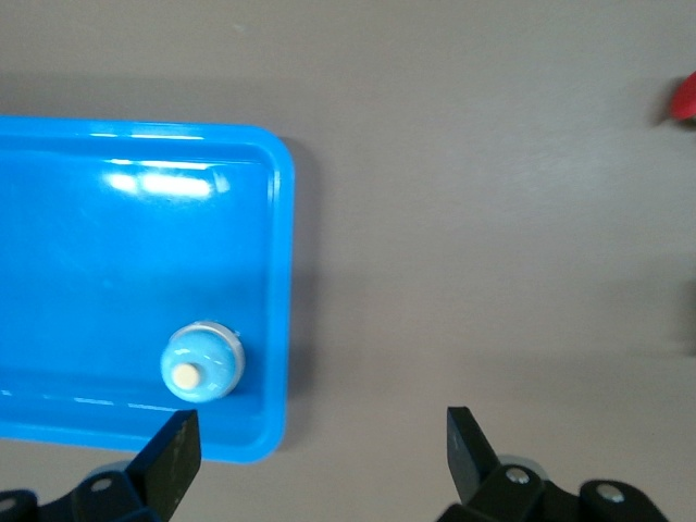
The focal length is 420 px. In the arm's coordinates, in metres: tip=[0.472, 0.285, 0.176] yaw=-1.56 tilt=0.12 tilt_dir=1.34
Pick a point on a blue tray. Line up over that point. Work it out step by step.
Blue tray: at (131, 174)
Spot straight below the gripper: (361, 316)
Gap right in the picture: about -0.189 m
Gap up in the picture: about 0.118 m
Picture right, in the arm's axes = (cos(yaw), sin(yaw)) = (cos(-1.56), sin(-1.56)) = (0.011, -1.000)
Picture up, in the arm's axes = (-sin(yaw), cos(yaw)) = (1.000, 0.011)
Move = gap right * picture right + gap up * picture up = -0.189 * (0.011, -1.000) + 0.118 * (1.000, 0.011) = (0.116, 0.190) m
Goal = tip + move = (0.472, 0.285) + (0.116, 0.190) = (0.588, 0.475) m
Distance to move = sqrt(0.116^2 + 0.190^2) = 0.223 m
Lined up already (within 0.02 m)? 0.223 >= 0.02, so no
